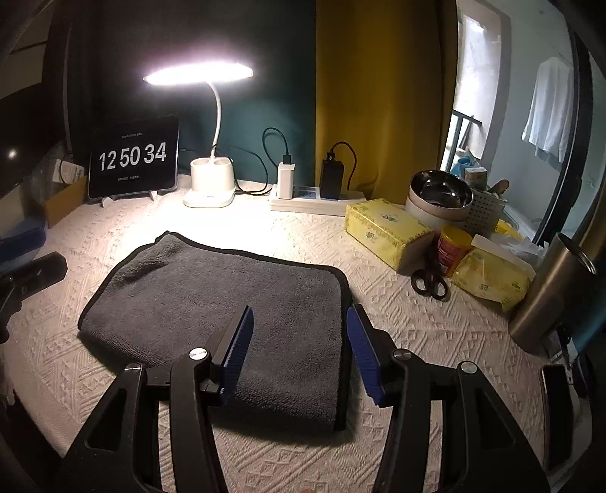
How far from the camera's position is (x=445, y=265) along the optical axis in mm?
303

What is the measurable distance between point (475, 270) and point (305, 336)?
25.1 cm

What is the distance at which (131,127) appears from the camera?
15.23 inches

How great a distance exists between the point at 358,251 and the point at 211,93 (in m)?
0.429

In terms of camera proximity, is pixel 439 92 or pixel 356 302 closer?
pixel 356 302

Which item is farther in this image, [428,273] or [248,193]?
[248,193]

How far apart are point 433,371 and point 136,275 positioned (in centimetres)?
30.9

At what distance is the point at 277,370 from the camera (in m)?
0.178

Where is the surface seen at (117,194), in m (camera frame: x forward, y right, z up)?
(0.405, -0.421, 0.122)

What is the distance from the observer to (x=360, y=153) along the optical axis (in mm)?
430

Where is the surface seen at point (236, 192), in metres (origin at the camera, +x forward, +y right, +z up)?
(0.471, -0.135, 0.116)

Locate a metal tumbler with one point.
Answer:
(549, 292)

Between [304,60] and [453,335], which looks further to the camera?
[304,60]

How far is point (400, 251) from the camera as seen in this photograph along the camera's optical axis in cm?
29.2

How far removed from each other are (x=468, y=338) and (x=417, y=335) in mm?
75

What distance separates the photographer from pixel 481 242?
0.873 feet

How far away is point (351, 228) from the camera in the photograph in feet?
1.212

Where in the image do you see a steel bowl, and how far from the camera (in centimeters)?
(441,193), 35.6 centimeters

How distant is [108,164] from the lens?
1.257 ft
